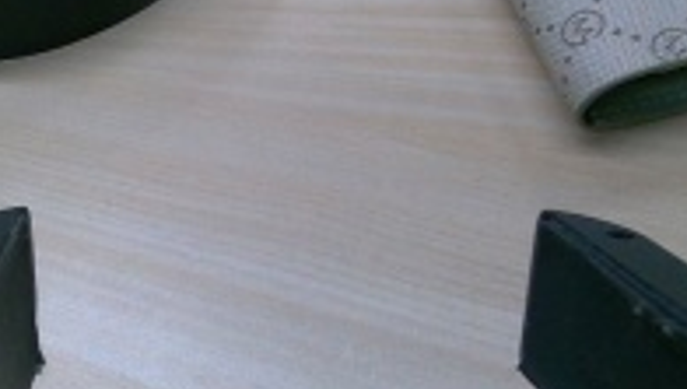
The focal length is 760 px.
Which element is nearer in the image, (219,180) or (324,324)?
(324,324)

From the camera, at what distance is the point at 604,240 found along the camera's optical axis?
0.094 m

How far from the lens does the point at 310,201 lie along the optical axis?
0.180m

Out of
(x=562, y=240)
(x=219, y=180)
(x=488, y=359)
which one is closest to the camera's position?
(x=562, y=240)

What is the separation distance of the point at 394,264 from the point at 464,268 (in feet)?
0.047

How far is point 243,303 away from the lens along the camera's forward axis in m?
0.167

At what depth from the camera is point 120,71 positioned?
213 millimetres

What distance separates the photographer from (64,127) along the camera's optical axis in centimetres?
20.4

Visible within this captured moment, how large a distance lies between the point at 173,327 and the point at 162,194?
0.037 m

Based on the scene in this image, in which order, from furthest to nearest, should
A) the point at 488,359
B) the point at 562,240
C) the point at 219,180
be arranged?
the point at 219,180 → the point at 488,359 → the point at 562,240

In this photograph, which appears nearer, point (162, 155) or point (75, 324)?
point (75, 324)

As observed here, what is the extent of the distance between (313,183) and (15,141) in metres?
0.088

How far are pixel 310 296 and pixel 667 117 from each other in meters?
0.087

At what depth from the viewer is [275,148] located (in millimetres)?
190

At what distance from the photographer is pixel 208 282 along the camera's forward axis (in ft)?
0.562

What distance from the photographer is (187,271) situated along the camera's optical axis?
17.4 centimetres

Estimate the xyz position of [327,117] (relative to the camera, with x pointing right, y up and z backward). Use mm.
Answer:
(-5, 19, -193)

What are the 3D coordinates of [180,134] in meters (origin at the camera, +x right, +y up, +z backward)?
(-0.043, 0.016, -0.197)

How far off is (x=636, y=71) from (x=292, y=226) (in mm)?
78

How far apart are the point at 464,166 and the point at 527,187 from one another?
0.57 inches

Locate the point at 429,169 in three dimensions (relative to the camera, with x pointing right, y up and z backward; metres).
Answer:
(0.019, 0.006, -0.181)

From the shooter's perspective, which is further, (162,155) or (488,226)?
(162,155)

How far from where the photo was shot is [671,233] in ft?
0.542
